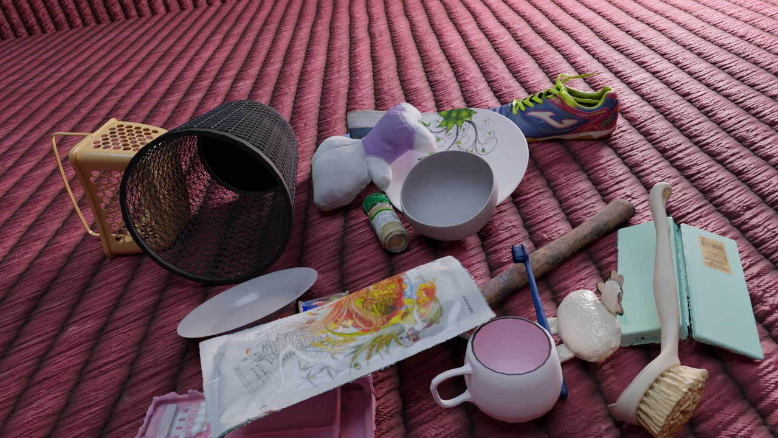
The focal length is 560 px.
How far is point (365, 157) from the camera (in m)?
0.826
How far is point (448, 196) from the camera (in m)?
0.741
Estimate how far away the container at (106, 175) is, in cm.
84.9
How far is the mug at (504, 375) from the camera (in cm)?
51.6
